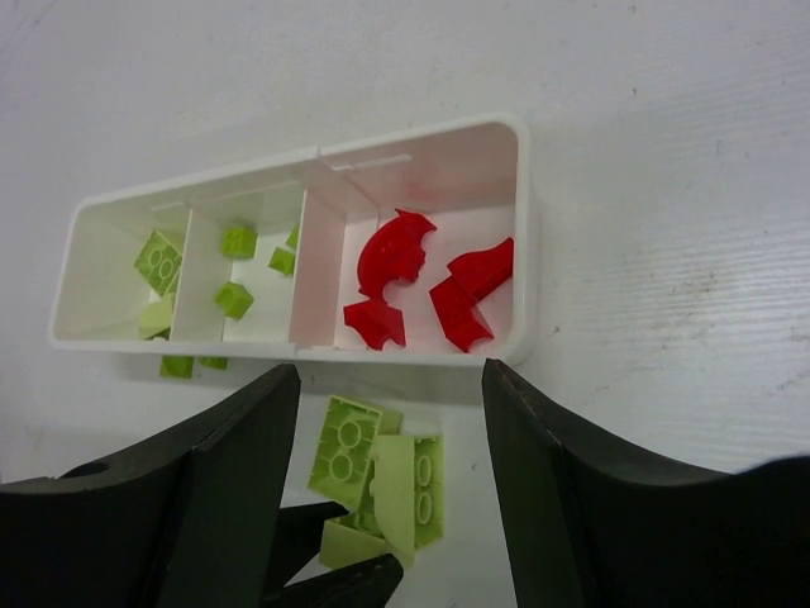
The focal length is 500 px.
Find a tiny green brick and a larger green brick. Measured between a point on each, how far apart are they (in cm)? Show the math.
Tiny green brick: at (179, 366), depth ≈ 32.2 cm
Larger green brick: at (342, 469), depth ≈ 23.8 cm
Difference across the image ≈ 12.3 cm
Depth difference = 32.2 - 23.8 = 8.4 cm
Straight-line distance = √(difference across the image² + depth difference²) = √(12.3² + 8.4²) = 14.9 cm
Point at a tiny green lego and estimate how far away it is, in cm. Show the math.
Position in the image: (234, 300)
Opposite edges: (221, 288), (245, 312)
Span in the image = √((245 - 221)² + (312 - 288)²) = 34 px
Real span ≈ 2.1 cm
Depth = focal length × real span / span in the image = 500 × 2.1 / 34 = 30.9 cm
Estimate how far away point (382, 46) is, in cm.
30.8
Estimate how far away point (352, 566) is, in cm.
19.4
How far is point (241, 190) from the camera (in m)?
0.270
